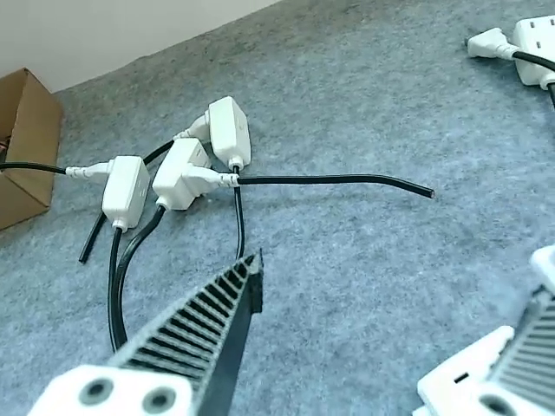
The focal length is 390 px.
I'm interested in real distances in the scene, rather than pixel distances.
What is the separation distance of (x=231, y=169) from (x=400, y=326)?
0.152 meters

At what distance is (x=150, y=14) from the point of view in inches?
15.60

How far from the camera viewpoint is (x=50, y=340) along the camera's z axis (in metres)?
0.252

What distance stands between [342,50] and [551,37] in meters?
0.151

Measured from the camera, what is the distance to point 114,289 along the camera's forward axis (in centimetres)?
23.2

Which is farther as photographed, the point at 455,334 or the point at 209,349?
the point at 455,334

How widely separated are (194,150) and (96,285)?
0.114 meters

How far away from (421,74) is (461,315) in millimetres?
186

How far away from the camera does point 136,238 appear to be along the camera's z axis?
23.3 cm

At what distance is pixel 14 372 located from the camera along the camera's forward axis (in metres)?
0.245

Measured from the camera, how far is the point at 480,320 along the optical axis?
7.43 inches

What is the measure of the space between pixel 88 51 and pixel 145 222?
235 mm

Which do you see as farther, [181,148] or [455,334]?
[181,148]

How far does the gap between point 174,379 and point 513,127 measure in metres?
0.253

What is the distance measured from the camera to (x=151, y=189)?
307mm

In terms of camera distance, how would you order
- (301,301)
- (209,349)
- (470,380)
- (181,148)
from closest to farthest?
(209,349)
(470,380)
(301,301)
(181,148)

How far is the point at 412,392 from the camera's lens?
0.180m

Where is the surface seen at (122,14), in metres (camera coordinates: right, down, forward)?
(-0.153, -0.193, 0.390)

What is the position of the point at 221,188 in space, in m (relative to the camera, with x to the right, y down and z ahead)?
(-0.040, -0.015, 0.285)

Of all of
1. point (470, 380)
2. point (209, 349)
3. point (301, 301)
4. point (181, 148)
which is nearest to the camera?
point (209, 349)

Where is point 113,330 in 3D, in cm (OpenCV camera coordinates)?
(-9.3, 7.0, 22.5)

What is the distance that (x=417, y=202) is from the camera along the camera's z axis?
0.771 feet

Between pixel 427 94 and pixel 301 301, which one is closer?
pixel 301 301
